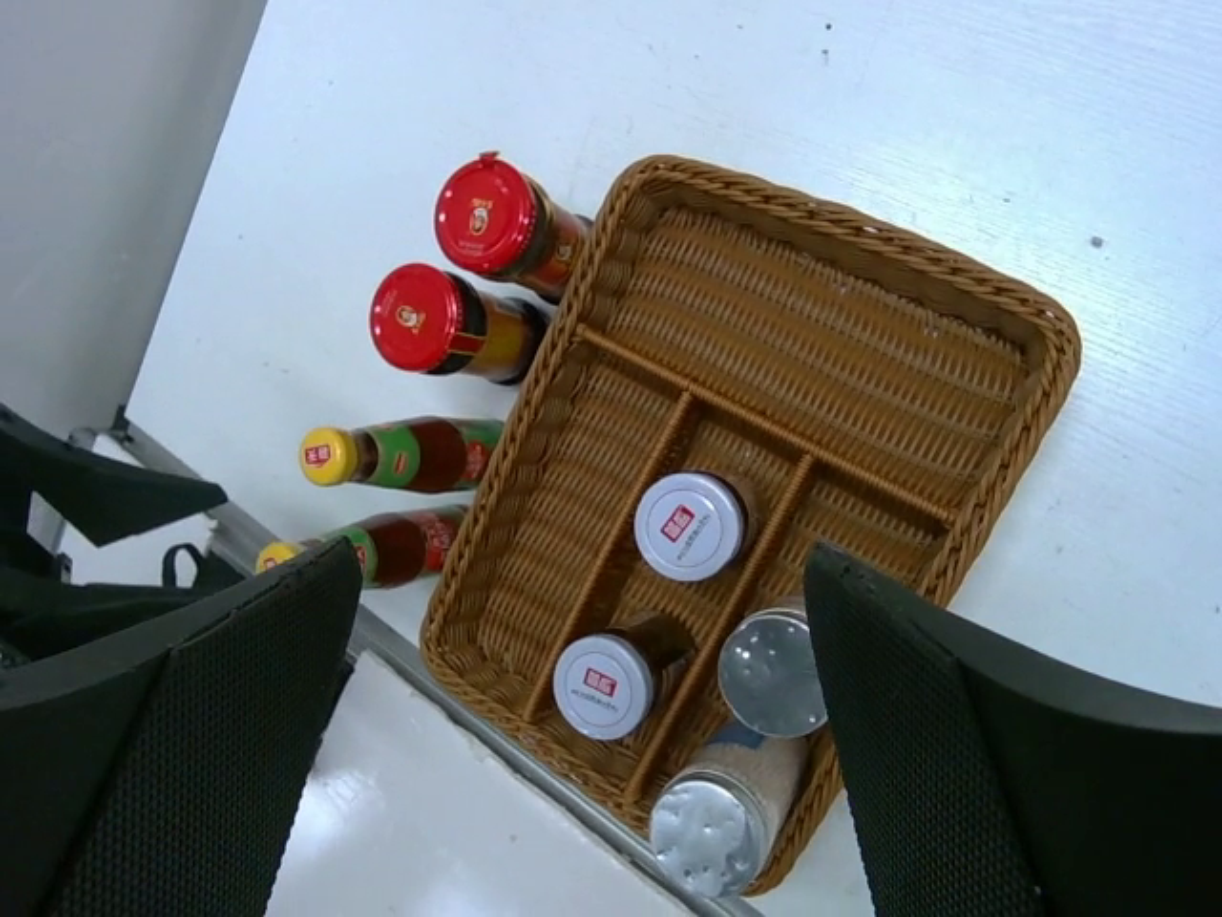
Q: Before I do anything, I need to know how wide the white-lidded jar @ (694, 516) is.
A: 2.6 inches.
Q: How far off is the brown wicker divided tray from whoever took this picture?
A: 19.8 inches.
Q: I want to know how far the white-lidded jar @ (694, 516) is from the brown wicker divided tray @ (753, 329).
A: 6.1 inches.
